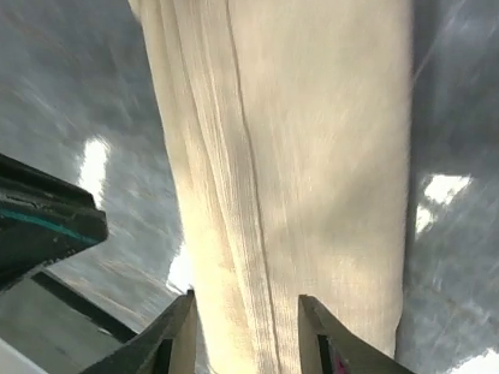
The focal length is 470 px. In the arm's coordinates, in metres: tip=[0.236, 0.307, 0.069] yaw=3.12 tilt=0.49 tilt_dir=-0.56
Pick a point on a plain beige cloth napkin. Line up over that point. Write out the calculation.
Plain beige cloth napkin: at (280, 47)
Where the gripper would land: (281, 254)
Gap right in the picture ≈ -0.005 m
Gap up in the picture ≈ 0.069 m
Picture right, in the arm's axes = (cos(yaw), sin(yaw)) = (cos(3.12), sin(3.12)) = (-1.000, 0.022)
Picture up, in the arm's axes = (-sin(yaw), cos(yaw)) = (-0.022, -1.000)
Move = gap right × picture right + gap up × picture up = -0.005 × (-1.000, 0.022) + 0.069 × (-0.022, -1.000) = (0.003, -0.069) m
New position = tip + move = (0.236, 0.307) + (0.003, -0.069) = (0.239, 0.238) m
Length of the move = √(0.003² + (-0.069)²) = 0.069 m
Lined up before moving (within 0.02 m)? 0.069 ≥ 0.02, so no
